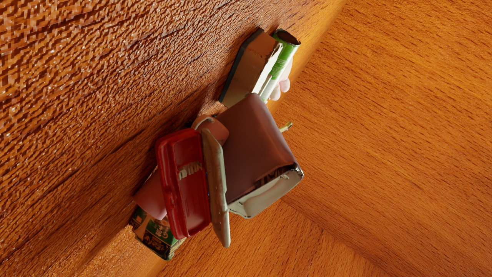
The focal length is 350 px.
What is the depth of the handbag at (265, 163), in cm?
66.8
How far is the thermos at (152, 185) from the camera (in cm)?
62.1
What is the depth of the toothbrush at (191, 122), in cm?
71.5
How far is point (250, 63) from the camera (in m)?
0.68
